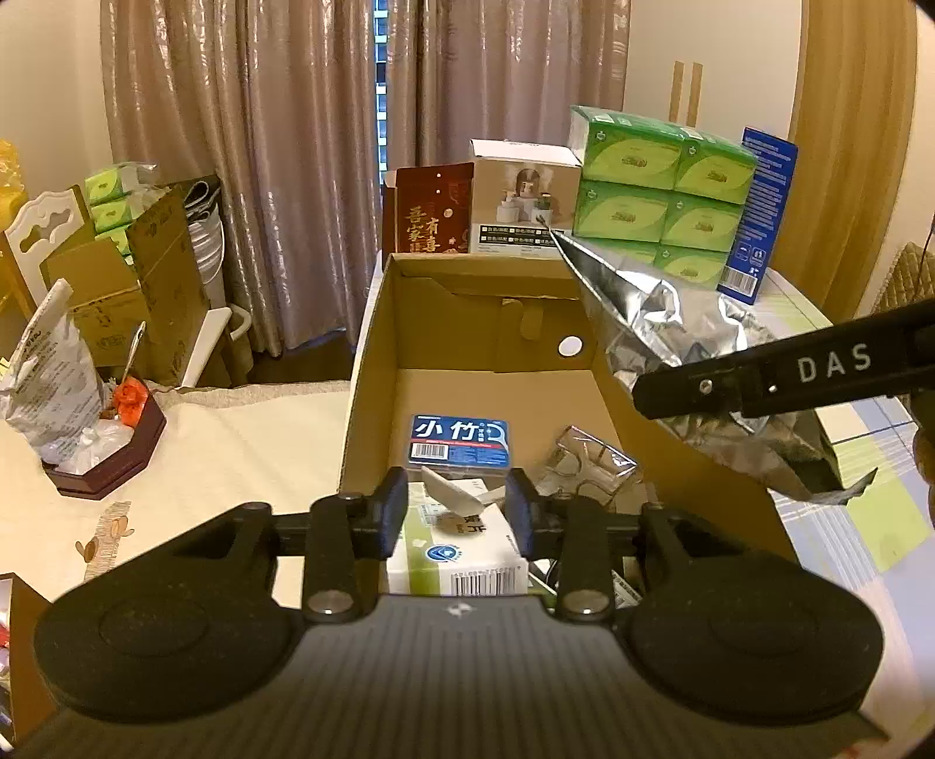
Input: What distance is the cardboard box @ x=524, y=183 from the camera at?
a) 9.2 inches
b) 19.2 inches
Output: b
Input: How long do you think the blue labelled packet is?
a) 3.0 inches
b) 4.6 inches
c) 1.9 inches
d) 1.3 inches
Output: a
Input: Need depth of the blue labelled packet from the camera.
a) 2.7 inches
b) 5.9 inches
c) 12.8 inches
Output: c
